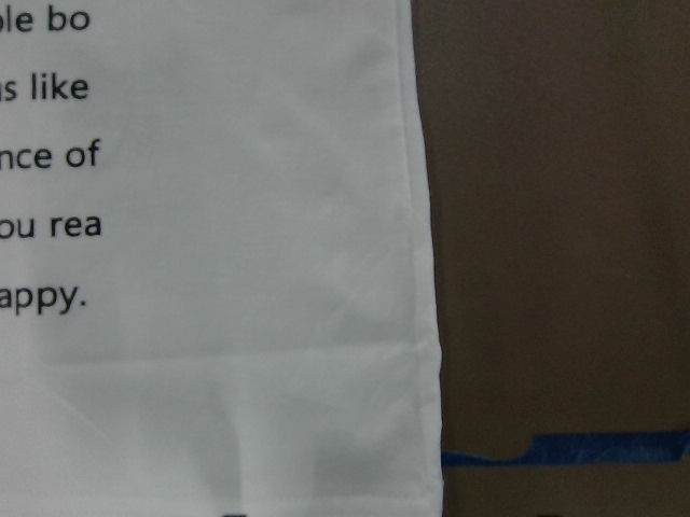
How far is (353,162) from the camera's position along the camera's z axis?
161 mm

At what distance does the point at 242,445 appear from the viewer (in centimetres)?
15.9

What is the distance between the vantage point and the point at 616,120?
16.3cm

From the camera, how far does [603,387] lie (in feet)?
0.529

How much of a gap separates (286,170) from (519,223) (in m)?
0.078

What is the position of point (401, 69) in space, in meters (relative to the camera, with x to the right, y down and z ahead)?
(0.018, -0.061, 0.162)

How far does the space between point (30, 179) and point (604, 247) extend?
0.616 ft

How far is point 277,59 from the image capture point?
162 millimetres

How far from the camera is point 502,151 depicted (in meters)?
0.163

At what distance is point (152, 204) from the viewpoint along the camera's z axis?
161 millimetres

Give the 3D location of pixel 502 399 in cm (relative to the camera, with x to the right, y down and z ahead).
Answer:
(5.1, 4.6, 16.1)

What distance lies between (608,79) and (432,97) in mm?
58

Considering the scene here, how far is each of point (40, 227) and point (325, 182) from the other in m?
0.093

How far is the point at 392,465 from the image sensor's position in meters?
0.159

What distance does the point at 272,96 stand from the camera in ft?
0.532

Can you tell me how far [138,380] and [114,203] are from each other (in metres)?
0.058

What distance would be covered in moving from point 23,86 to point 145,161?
0.155 feet

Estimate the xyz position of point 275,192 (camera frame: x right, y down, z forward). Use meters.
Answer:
(-0.023, -0.021, 0.161)
